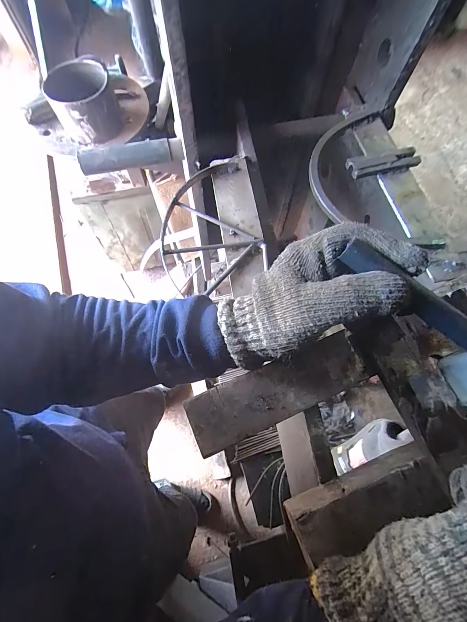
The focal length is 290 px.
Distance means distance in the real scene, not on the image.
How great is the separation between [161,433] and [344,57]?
1232mm

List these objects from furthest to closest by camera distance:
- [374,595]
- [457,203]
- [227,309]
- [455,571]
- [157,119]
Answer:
[457,203] → [157,119] → [227,309] → [374,595] → [455,571]

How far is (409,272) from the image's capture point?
19.6 cm

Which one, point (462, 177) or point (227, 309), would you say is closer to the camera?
point (227, 309)

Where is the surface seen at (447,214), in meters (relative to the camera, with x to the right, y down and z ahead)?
(1.102, -0.495, 1.490)

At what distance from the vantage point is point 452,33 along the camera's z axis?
1.828 meters

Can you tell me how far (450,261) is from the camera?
0.347 metres

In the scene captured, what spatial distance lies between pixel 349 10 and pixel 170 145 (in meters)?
0.301

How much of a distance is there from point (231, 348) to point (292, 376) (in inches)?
2.62

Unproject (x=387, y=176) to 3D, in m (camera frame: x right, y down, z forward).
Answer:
(0.208, -0.182, 0.393)

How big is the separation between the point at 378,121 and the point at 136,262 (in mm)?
1076

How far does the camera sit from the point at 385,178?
1.287 ft

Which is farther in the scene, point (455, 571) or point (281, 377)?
point (281, 377)

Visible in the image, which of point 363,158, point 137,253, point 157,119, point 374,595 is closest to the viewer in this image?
point 374,595

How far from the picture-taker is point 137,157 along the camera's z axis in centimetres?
43.9

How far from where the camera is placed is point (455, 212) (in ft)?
4.867

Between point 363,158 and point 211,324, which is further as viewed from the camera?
point 363,158

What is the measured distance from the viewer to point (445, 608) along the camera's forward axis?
135mm

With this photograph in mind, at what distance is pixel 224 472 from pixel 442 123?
7.266 ft

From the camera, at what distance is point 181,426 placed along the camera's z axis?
1.175m

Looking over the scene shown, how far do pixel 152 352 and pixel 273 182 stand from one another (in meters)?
0.495

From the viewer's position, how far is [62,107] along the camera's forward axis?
1.622ft

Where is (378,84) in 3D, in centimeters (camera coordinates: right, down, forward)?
(20.7, -32.4, 41.5)
